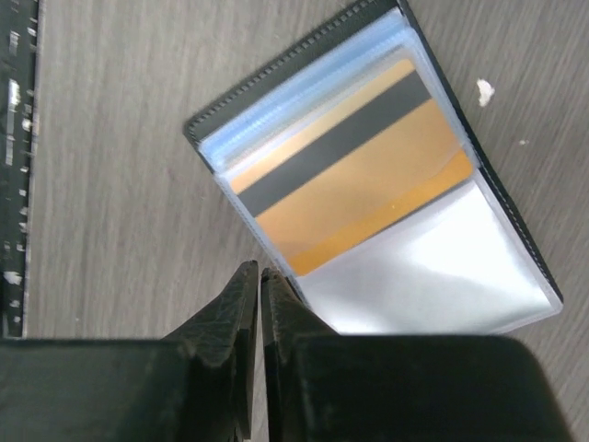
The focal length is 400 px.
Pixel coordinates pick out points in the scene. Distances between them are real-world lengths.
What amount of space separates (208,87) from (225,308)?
0.111 m

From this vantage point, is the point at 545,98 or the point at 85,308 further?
the point at 85,308

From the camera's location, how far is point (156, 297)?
0.203 m

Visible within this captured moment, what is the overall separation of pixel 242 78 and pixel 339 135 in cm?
4.9

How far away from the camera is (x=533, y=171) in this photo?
0.177 m

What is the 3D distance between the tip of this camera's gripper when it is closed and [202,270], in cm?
5.9

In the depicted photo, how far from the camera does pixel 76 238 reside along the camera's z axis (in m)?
0.195

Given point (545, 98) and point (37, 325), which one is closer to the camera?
point (545, 98)

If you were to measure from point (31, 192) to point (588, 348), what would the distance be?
0.931 feet

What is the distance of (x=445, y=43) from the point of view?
164 mm

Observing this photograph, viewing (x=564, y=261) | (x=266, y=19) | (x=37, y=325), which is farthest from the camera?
(x=37, y=325)

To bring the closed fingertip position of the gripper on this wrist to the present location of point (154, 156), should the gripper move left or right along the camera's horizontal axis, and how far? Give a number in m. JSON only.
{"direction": "left", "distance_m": 0.052}

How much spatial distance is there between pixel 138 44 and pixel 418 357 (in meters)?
0.178

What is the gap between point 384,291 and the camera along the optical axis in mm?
186

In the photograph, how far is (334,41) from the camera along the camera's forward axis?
15.7cm

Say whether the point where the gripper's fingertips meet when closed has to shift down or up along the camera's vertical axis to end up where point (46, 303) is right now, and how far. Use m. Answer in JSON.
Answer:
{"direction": "down", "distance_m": 0.025}

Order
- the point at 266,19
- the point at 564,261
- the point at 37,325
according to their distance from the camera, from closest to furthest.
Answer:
1. the point at 266,19
2. the point at 564,261
3. the point at 37,325

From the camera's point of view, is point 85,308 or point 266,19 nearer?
point 266,19

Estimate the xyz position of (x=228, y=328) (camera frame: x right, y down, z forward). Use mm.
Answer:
(-14, 23, 85)

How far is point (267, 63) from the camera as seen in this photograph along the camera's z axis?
0.548 ft

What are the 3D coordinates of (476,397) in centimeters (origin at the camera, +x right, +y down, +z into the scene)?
(1.4, 1.4, 3.2)

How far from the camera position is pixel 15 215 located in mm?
193

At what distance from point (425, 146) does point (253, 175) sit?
7.0 cm

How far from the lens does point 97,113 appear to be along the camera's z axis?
0.177 metres

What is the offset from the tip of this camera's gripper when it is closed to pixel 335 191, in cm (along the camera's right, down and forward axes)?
(3.1, -3.2, 2.0)

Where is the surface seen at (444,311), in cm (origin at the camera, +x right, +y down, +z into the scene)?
(6.9, 4.2, 18.8)

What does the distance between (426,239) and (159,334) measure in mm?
144
